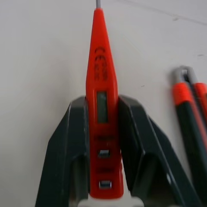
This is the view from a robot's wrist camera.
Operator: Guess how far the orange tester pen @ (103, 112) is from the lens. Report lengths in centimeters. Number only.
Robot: 8.2
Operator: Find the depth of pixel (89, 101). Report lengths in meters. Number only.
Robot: 0.084
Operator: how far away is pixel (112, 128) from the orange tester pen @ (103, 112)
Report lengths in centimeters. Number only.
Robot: 0.8
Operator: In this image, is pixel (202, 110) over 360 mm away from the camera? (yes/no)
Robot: No
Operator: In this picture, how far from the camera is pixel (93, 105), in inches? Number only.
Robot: 3.3
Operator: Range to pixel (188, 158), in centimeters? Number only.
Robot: 13.0
